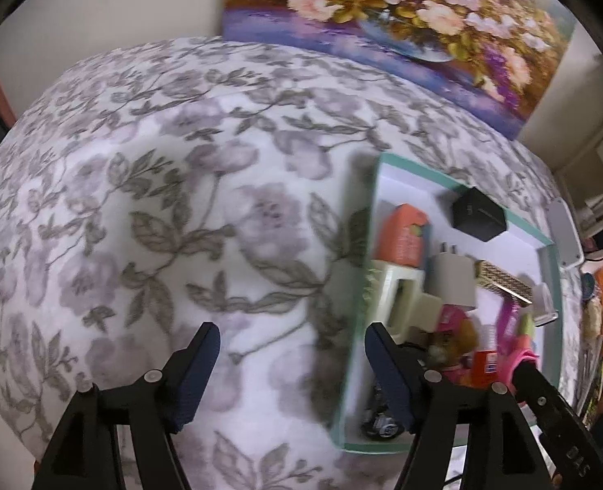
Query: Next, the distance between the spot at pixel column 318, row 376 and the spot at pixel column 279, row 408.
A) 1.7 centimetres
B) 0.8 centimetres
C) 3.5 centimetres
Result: C
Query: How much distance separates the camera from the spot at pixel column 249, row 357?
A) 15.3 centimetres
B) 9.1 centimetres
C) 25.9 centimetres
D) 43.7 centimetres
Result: A
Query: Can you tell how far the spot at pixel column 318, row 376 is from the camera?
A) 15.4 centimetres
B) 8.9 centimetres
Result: A
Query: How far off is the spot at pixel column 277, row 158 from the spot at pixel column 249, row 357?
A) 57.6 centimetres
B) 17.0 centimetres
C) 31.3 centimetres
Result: B
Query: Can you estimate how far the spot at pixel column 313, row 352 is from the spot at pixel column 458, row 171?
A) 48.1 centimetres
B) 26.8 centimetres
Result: B
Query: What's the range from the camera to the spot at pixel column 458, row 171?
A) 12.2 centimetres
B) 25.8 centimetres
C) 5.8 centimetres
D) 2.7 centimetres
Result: B
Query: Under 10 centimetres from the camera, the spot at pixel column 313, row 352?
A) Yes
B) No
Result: B
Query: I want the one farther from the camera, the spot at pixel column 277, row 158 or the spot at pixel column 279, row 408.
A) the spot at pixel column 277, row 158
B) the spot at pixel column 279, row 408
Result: A
